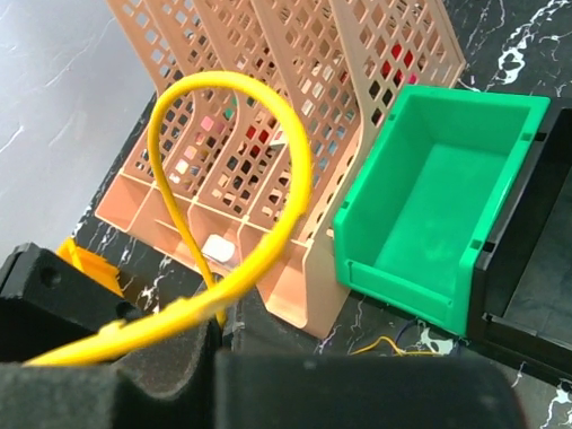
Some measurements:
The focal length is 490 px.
> How far is pixel (342, 25) from me, looking through this camera?
366 mm
> How far is pixel (412, 189) from me, looking through this camera?
480 mm
> How far is pixel (105, 186) from me, looking through this camera?
790 mm
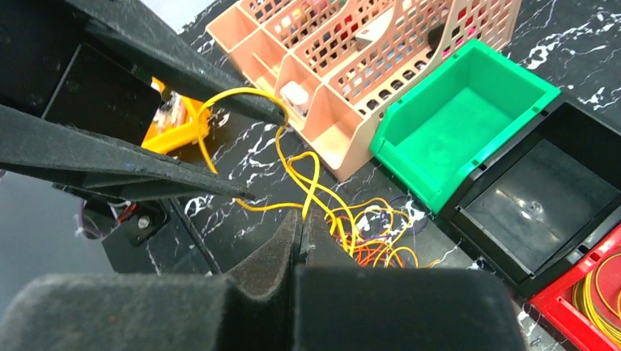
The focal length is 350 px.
> How far is pixel (603, 142) from me, looking through this camera?
348 mm
> How far is pixel (553, 336) from me, looking through this camera?
342 mm
> How far is pixel (616, 158) from me, looking through this camera?
348 mm
